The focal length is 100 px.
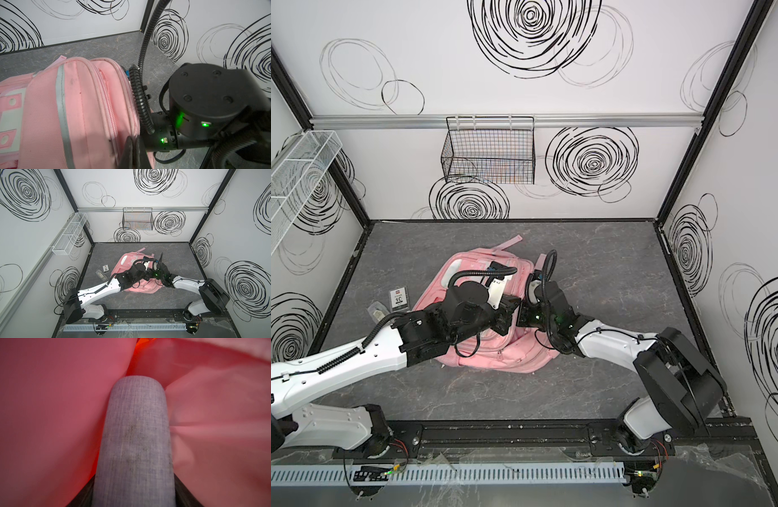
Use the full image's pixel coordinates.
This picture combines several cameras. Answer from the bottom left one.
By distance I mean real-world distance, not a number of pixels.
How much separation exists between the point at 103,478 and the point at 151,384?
0.081 metres

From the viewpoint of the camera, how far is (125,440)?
2.78 inches

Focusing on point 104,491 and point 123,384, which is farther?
point 123,384

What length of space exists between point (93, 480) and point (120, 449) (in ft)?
0.099

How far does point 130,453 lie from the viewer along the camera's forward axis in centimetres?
6.8

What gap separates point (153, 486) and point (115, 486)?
2.4cm

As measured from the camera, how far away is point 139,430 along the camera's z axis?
0.072 meters

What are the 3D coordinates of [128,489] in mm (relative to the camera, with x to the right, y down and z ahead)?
(-2, 41, 60)

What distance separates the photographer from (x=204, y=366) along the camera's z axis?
0.068 metres

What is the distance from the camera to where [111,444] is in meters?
0.073

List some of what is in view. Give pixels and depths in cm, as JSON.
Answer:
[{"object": "grey case", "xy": [136, 433], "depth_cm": 7.2}]

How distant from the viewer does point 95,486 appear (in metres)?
0.066

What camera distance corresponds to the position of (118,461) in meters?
0.067

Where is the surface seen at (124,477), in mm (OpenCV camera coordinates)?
(-5, 35, 63)

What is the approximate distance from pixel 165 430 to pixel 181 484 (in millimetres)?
38

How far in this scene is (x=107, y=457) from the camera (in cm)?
7.1
